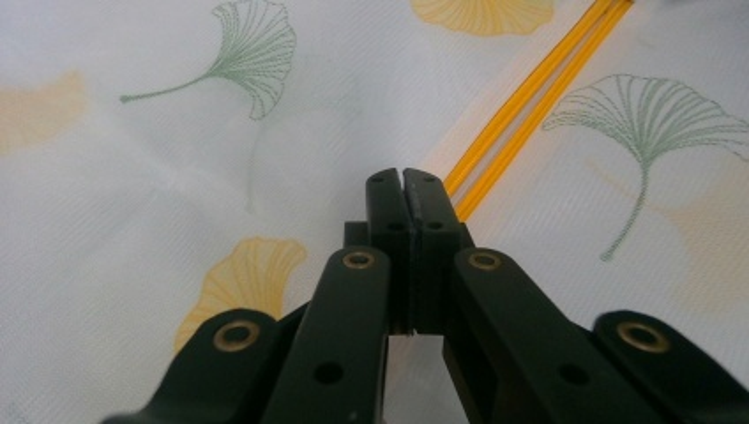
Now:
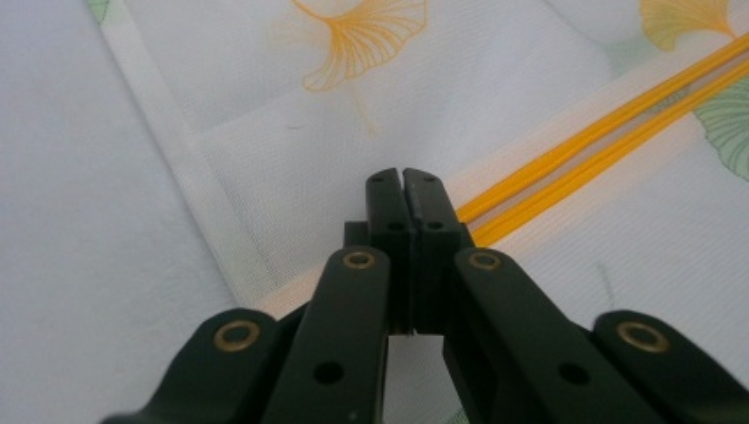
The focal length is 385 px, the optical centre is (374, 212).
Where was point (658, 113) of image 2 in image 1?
out of view
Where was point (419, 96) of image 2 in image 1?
out of view
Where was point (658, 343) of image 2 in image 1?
on the gripper
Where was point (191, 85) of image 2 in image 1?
out of view
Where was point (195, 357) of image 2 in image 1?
on the gripper
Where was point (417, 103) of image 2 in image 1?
out of view
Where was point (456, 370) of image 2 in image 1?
on the gripper
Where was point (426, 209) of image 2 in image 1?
on the gripper
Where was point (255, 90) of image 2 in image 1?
out of view
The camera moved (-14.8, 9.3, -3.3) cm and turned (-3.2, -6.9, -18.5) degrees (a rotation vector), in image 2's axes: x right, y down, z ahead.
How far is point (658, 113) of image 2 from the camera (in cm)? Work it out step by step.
Match in image 1: out of view, so can't triangulate
Depth by eye: about 13.0 cm
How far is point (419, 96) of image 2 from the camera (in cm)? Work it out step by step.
Match in image 1: out of view, so can't triangulate
Depth by eye: about 13.0 cm
